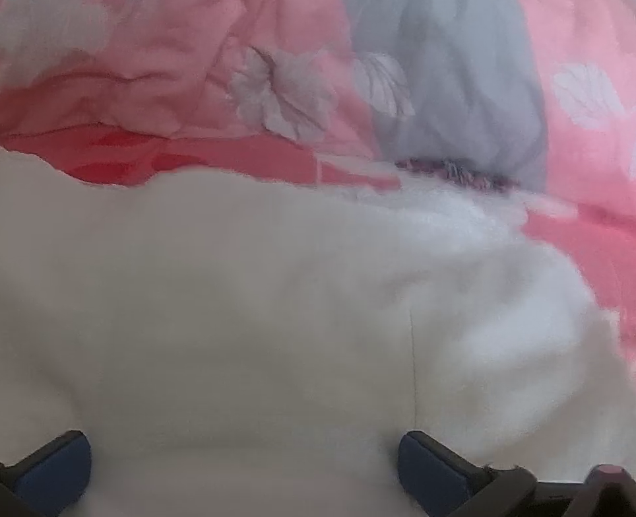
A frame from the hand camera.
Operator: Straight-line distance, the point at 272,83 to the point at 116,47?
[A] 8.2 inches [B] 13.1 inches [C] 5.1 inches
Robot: C
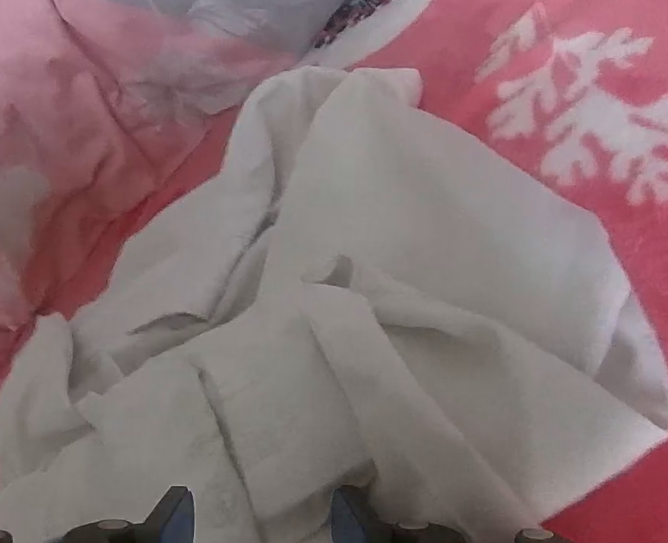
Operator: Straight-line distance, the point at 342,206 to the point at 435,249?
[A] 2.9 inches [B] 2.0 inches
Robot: B
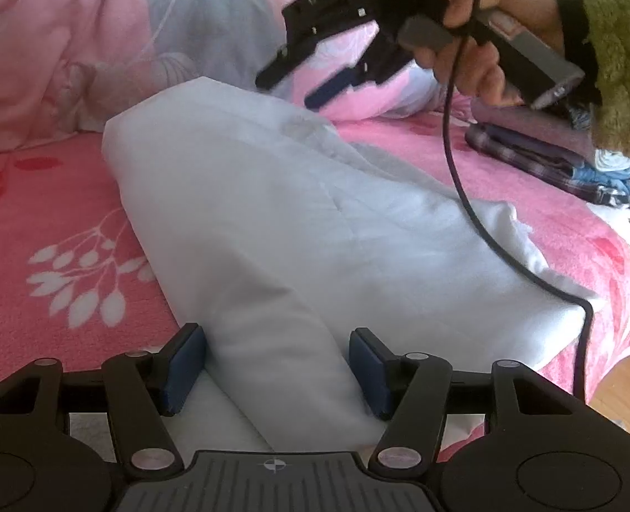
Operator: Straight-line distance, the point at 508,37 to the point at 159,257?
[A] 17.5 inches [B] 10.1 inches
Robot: B
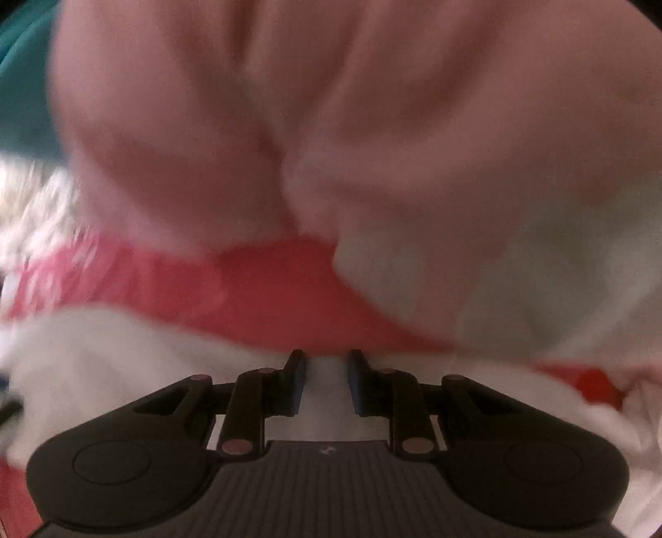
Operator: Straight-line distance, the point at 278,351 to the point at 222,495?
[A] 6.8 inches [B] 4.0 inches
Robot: B
